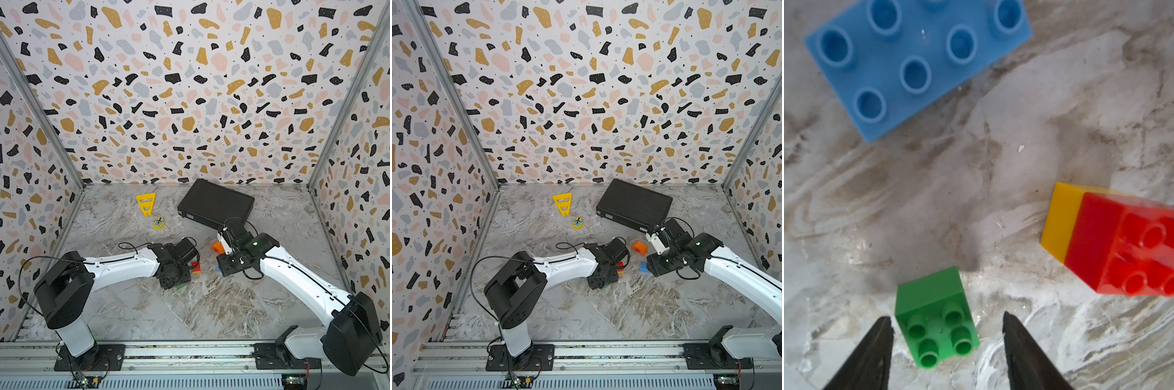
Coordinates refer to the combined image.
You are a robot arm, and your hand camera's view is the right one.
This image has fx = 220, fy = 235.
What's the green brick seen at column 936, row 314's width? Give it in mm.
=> about 30 mm
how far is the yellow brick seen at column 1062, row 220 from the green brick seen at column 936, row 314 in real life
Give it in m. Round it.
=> about 0.07 m
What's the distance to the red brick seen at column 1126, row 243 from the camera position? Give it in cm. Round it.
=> about 8 cm
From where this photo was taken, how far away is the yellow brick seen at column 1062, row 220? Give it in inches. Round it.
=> about 4 in
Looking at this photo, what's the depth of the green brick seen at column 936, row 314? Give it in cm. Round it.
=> about 10 cm
